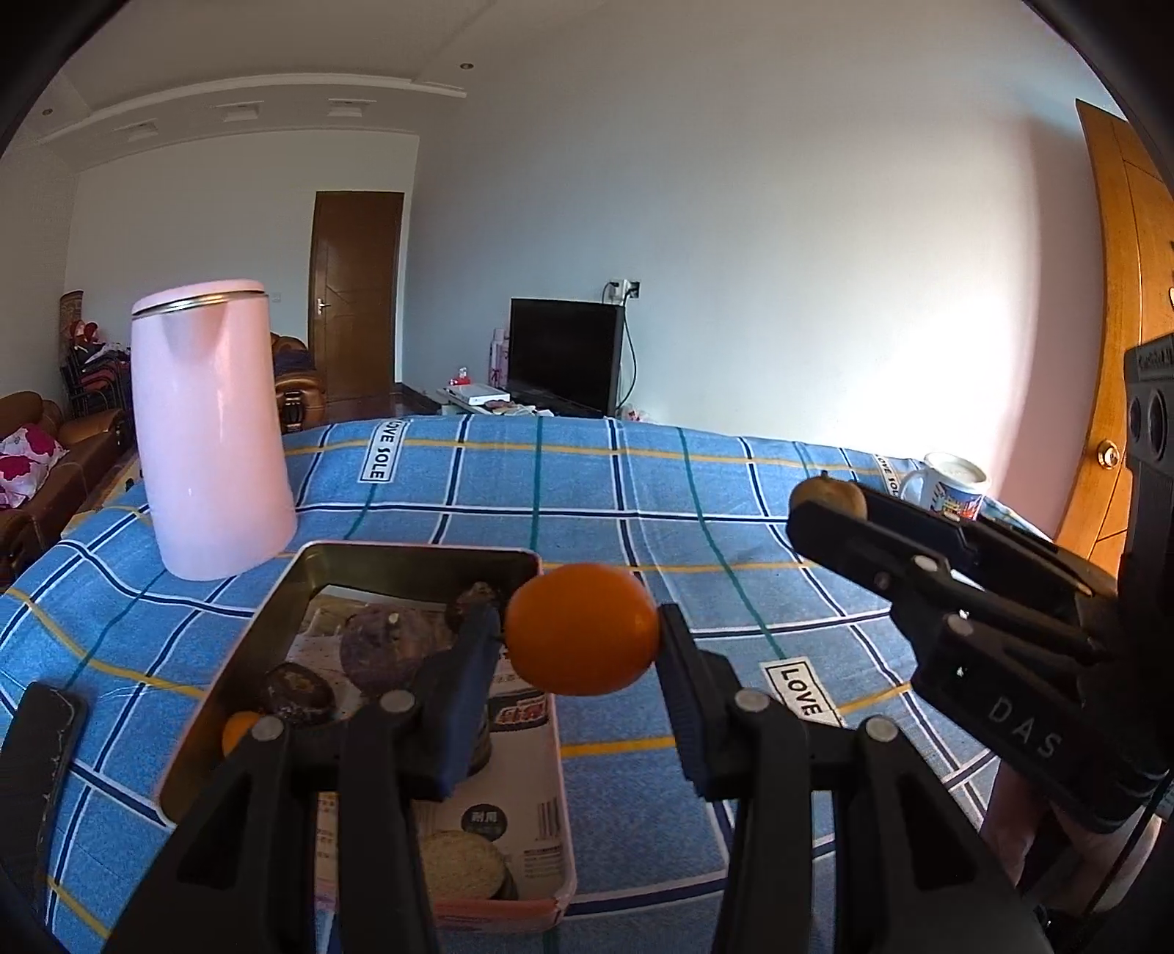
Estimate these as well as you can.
If a printer prints this photo starting from its top edge, which of the orange at (580, 624) or the pink kettle gets printed first? Return JSON.
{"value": "the pink kettle"}

If this photo were rotated 180 degrees, which side of the orange at (580, 624) would the pink kettle be on: left or right? Return JSON.
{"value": "right"}

If a wiper moved rightward across the whole photo, which would it pass later, the orange at (580, 624) or the pink kettle? Return JSON.
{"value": "the orange"}

Would `dist(the orange at (580, 624)) < dist(the pink kettle)` evaluate to true, with dist measured from the camera? Return JSON.
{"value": "yes"}

Scanning the photo from top to bottom, which of the pink kettle or the orange at (580, 624) would you reach last? Return JSON.
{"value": "the orange"}

